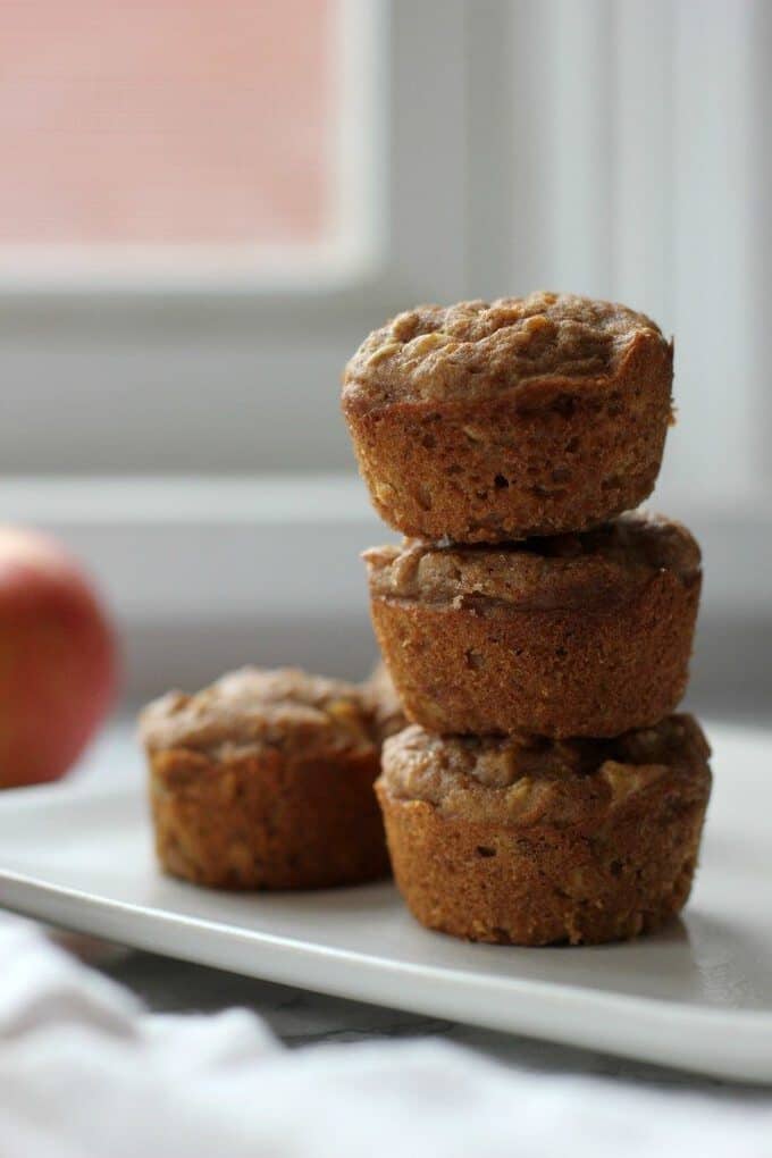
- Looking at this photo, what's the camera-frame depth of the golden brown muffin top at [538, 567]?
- The distance from the camera to the golden brown muffin top at [538, 567] is 53.4 centimetres.
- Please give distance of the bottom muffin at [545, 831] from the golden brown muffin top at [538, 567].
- distance from the bottom muffin at [545, 831] to the golden brown muffin top at [538, 567] is roughly 5.7 centimetres
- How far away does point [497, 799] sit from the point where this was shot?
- Seen from the camera, point [497, 799] lies at a depth of 54.7 centimetres.
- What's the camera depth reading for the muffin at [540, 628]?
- Looking through the camera, the muffin at [540, 628] is about 53.5 centimetres away.
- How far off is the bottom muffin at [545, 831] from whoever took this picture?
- The camera is separated from the bottom muffin at [545, 831] by 54.4 centimetres.
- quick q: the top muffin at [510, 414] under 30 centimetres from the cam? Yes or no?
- no
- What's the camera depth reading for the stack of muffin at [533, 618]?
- The estimated depth of the stack of muffin at [533, 618] from the camera is 53.5 centimetres.
